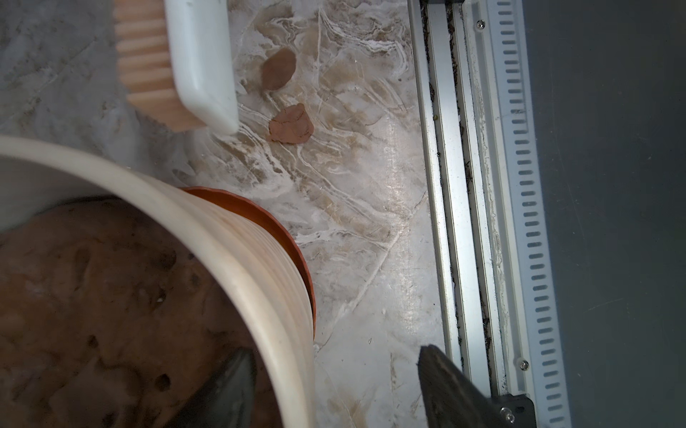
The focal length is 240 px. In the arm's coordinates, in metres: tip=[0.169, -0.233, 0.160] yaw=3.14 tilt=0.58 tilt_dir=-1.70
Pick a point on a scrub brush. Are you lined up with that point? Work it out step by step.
Scrub brush: pixel (174, 67)
Going straight down, the gripper lands at: (327, 291)
Gap right in the picture ≈ -0.053 m
Gap up in the picture ≈ 0.095 m
Picture right, in the arm's axes = (cos(yaw), sin(yaw)) = (cos(3.14), sin(3.14)) = (-1.000, 0.002)
Picture up, in the arm's axes = (-sin(yaw), cos(yaw)) = (-0.002, -1.000)
Move = gap right · picture right + gap up · picture up = -0.053 · (-1.000, 0.002) + 0.095 · (-0.002, -1.000) = (0.053, -0.095) m
Target = tip + move = (0.169, -0.233) + (0.053, -0.095) = (0.222, -0.328) m
Distance to move = √(0.053² + (-0.095)²) = 0.109 m
Lined up (within 0.02 m)? 0.109 ≥ 0.02, so no
